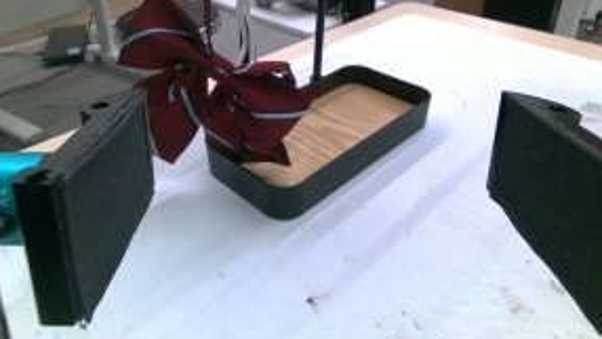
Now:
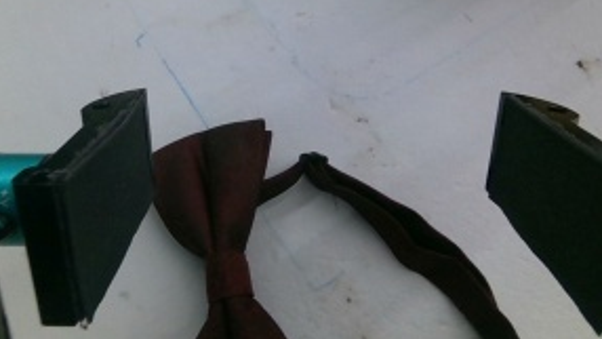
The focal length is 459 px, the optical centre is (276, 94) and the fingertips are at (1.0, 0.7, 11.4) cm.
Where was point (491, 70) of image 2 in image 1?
[233, 319]
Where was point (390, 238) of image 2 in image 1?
out of view
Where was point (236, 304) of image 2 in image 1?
out of view
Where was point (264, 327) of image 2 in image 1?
out of view
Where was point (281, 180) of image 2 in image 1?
out of view
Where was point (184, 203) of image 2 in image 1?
out of view
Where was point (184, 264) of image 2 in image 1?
out of view
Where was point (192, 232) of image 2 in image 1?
out of view
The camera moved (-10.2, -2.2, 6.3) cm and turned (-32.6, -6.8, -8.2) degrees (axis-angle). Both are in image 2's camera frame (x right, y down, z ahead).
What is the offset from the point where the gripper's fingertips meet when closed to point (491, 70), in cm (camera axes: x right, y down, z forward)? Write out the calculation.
Same point in image 1: (233, 319)
Lens distortion: small
Corrected for the turn = (233, 319) rotated by (32.6, 6.8, 8.2) degrees = (280, 38)
Disparity in x = 280 − 491 = -211 px
Pixels from centre = 280 − 276 = 4 px
Depth = (focal length × move right − pixels from centre × move ahead) / disparity = (459 × (-10.2) − 4 × 6.3) / (-211) = (-4681.8 − 25.2) / (-211) = -4707 / (-211) = 22.3 cm
Right of the camera = (x − centre x) × depth / focal length = (491 − 276) × 22.3 / 459 = 10.4 cm
Down from the camera = (y − centre y) × depth / focal length = (70 − 94) × 22.3 / 459 = -1.2 cm
Offset = (right, down, depth) − fingertips = (10.4, -1.2, 22.3) − (1.0, 0.7, 11.4) = (9.4, -1.9, 10.9) cm
Would the fingertips close on that exact spot? no
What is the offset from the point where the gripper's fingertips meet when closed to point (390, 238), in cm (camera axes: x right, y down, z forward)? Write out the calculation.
Same point in image 1: out of view, so can't triangulate
Depth ≈ 17.8 cm
Right of the camera = (x − centre x) × depth / focal length = (390 − 276) × 17.8 / 459 = 4.4 cm
Down from the camera = (y − centre y) × depth / focal length = (238 − 94) × 17.8 / 459 = 5.6 cm
Offset = (right, down, depth) − fingertips = (4.4, 5.6, 17.8) − (1.0, 0.7, 11.4) = (3.4, 4.9, 6.4) cm
Would the fingertips close on that exact spot? no
